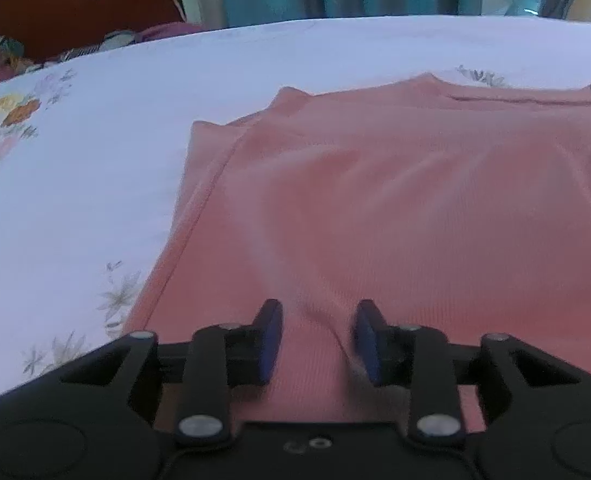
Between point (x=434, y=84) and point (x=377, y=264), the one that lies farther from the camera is point (x=434, y=84).
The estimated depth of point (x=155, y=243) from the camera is 22.6 centimeters.
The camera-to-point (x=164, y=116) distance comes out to 32.6 centimeters.
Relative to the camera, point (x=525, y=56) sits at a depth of 33.1 centimeters.
